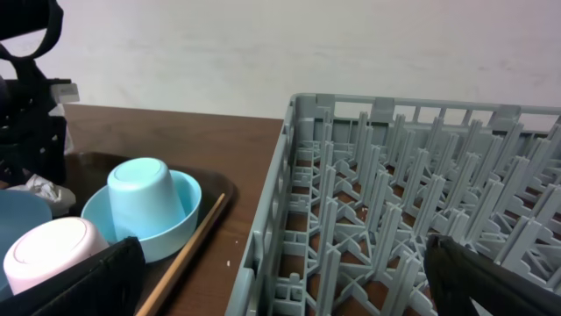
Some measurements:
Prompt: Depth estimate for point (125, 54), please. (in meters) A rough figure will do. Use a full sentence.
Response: The z-distance from the camera to point (125, 54) is 0.61 m.

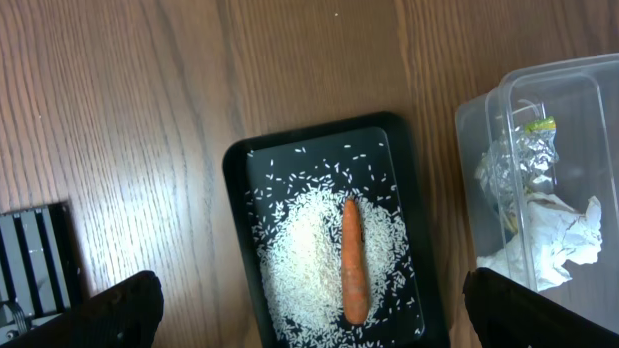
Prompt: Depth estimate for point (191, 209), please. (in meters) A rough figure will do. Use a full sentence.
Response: The z-distance from the camera to point (191, 209) is 0.35 m.

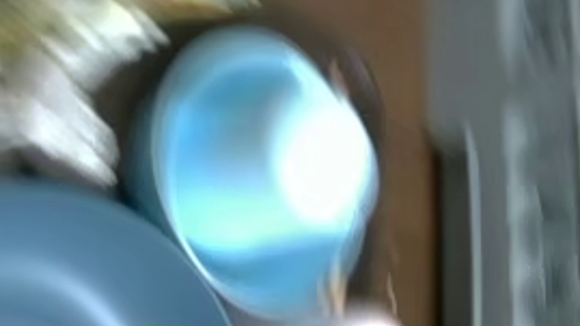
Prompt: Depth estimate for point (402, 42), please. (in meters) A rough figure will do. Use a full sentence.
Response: The z-distance from the camera to point (402, 42) is 0.49 m.

